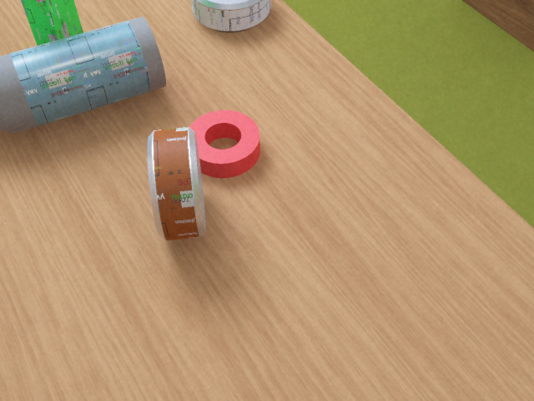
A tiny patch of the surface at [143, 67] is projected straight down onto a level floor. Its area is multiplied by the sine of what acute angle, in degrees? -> 21°
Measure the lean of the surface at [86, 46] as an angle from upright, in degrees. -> 78°
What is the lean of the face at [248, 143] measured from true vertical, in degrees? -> 90°
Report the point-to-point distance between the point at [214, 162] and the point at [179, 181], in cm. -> 9.0 cm
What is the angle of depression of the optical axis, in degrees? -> 52°
